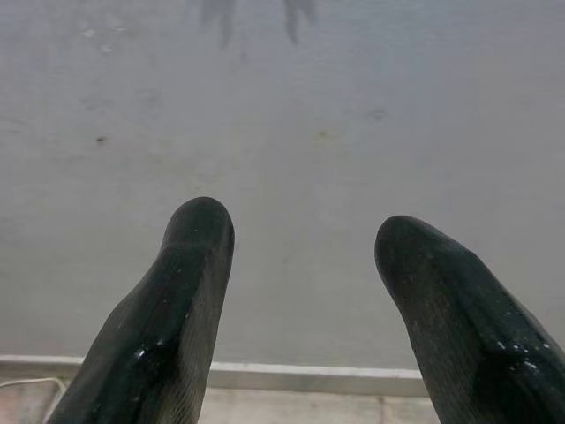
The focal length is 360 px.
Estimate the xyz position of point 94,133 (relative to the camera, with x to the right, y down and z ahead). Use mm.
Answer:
(-301, -120, 557)

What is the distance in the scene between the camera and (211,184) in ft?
1.948

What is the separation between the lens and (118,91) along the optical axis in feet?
1.698

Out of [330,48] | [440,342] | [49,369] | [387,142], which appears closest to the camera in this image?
[440,342]

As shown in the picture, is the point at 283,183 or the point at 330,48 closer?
the point at 330,48

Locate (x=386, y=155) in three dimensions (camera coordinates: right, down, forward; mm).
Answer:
(153, -85, 549)

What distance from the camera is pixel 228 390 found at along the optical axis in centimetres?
90.7

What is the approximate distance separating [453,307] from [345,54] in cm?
47.0

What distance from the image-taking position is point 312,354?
0.835 m

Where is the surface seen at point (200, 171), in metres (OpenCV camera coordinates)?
(-0.140, -0.063, 0.582)

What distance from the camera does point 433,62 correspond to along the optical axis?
1.556 feet

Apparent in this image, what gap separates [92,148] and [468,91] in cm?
57.4

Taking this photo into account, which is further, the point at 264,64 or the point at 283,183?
the point at 283,183

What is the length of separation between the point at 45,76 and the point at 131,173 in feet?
0.589

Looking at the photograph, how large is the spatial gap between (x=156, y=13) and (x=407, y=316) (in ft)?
1.663

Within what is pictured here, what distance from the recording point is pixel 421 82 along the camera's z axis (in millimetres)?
489

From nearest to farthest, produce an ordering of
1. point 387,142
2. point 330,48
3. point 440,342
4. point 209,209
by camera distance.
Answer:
point 440,342 < point 209,209 < point 330,48 < point 387,142

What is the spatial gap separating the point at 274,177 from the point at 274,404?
0.609m

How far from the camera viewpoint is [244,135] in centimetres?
54.4

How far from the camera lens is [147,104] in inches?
20.69

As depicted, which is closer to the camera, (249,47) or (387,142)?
(249,47)

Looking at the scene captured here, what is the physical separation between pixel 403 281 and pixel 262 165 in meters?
0.494

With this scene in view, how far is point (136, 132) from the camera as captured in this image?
1.807 feet
